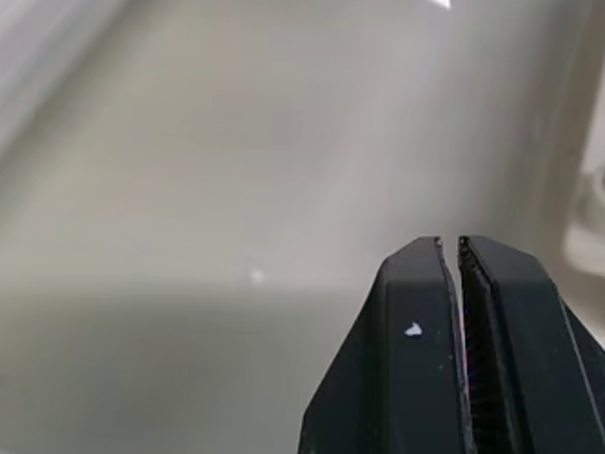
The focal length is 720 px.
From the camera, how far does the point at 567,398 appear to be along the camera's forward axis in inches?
2.54

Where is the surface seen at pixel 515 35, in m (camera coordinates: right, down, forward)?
(0.057, -0.052, 0.185)

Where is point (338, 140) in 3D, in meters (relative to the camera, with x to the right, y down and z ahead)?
(0.009, -0.021, 0.171)

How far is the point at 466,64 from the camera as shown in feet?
0.594

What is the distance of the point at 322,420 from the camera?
68 millimetres

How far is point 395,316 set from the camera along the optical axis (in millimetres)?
74

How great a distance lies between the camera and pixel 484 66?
0.591 feet

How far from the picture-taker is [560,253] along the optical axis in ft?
0.475

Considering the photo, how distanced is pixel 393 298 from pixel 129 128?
0.114 meters

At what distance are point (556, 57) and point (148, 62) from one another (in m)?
0.105

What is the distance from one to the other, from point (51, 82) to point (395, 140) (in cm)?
7.8

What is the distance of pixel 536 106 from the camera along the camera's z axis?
0.564ft

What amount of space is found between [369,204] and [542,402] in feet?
0.325

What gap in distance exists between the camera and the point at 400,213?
158mm

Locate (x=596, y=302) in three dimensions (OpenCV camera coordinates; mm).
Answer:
(60, 15, 141)

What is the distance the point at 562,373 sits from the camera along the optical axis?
67 millimetres
